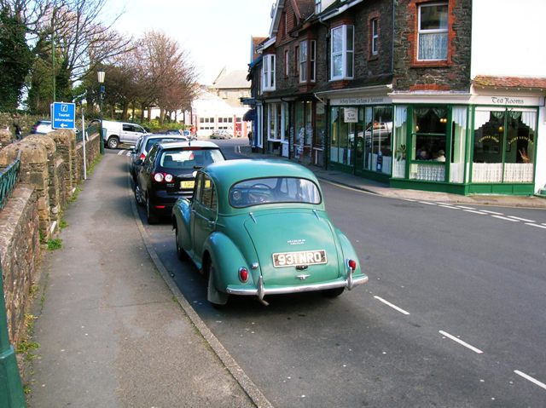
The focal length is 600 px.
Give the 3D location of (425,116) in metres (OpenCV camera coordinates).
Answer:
(5.28, -3.05, 20.73)

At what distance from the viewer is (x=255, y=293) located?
6.32 metres

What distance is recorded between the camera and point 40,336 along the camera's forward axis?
607 centimetres

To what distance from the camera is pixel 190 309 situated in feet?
22.5

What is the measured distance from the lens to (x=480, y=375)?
17.3 ft

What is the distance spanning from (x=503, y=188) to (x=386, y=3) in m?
7.97

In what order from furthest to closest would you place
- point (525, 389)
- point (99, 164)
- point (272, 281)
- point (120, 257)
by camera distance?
point (99, 164)
point (120, 257)
point (272, 281)
point (525, 389)

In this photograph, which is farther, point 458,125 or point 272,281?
point 458,125

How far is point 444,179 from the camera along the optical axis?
2048cm

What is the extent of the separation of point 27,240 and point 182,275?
7.46 feet

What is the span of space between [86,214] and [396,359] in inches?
391

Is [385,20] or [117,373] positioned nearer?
[117,373]

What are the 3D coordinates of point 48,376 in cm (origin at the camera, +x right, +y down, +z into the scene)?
(-192, 148, 511)

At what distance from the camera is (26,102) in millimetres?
42031

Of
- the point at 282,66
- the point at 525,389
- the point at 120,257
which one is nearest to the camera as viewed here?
the point at 525,389

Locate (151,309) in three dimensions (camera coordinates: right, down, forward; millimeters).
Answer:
(-1411, 1228, 6941)

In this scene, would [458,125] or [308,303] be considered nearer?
[308,303]

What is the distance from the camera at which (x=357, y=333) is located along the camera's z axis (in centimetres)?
632

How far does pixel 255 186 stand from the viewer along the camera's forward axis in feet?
24.9

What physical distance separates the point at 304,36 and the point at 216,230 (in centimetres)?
2552

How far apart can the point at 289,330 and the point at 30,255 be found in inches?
141

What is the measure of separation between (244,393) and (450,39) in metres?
17.8

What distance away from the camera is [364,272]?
8.91 metres
